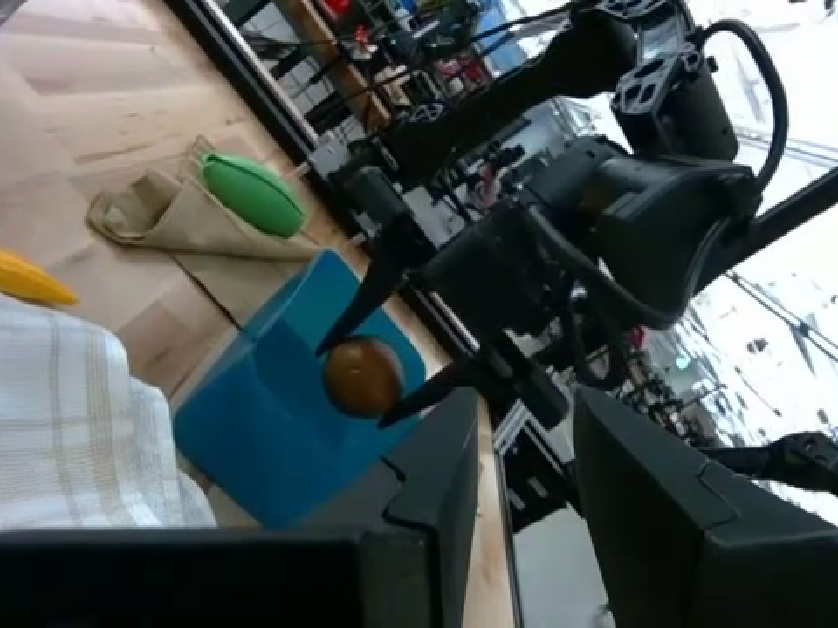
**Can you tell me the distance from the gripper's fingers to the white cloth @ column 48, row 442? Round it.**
That's about 19 cm.

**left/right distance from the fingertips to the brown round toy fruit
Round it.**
I'd say 7 cm to the left.

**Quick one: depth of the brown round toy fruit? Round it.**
The camera is 29 cm from the brown round toy fruit.

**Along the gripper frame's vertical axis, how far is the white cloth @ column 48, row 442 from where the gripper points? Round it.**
In the gripper's own frame, the vertical correction needed to align with the white cloth @ column 48, row 442 is 6 cm down.

